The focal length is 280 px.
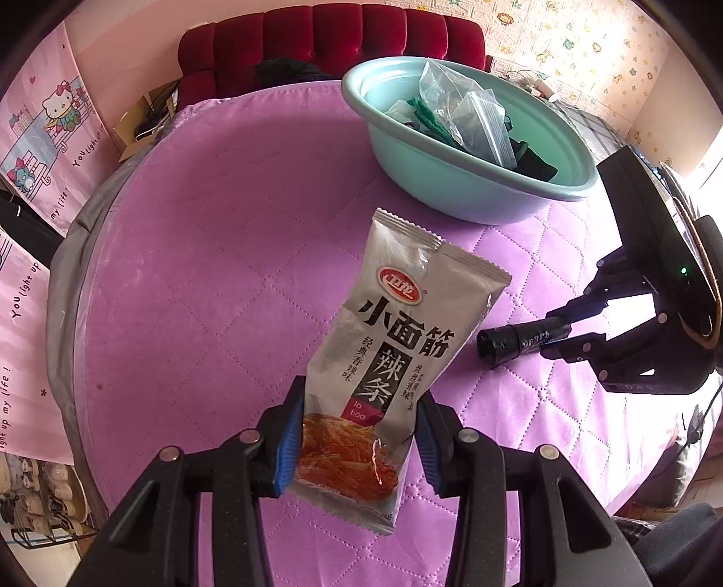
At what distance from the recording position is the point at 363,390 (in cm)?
10.5

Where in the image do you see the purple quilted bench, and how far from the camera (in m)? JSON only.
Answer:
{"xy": [216, 280], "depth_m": 0.207}

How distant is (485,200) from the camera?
0.191m

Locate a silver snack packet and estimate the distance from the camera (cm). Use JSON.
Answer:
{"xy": [397, 344], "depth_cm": 11.3}

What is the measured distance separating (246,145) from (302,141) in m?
0.070

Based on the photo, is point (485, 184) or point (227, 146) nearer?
point (485, 184)

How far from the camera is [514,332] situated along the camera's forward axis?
0.177 metres

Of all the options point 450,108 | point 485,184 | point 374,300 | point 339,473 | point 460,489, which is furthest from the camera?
point 450,108

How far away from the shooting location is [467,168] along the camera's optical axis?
14.5cm

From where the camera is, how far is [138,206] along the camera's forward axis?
23.1 cm

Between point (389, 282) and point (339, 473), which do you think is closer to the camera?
point (339, 473)

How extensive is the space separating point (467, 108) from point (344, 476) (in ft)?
0.922

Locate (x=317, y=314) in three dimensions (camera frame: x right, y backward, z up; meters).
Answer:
(-0.029, -0.203, -0.001)

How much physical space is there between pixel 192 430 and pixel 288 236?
0.174 m

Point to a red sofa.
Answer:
(330,39)

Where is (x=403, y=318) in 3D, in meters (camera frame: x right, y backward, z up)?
(0.020, -0.116, -0.002)

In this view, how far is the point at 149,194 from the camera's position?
237 millimetres

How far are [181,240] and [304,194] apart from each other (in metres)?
0.126

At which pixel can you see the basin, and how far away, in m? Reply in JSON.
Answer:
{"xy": [451, 189], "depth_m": 0.193}

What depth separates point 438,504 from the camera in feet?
0.515

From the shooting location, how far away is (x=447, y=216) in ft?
0.809
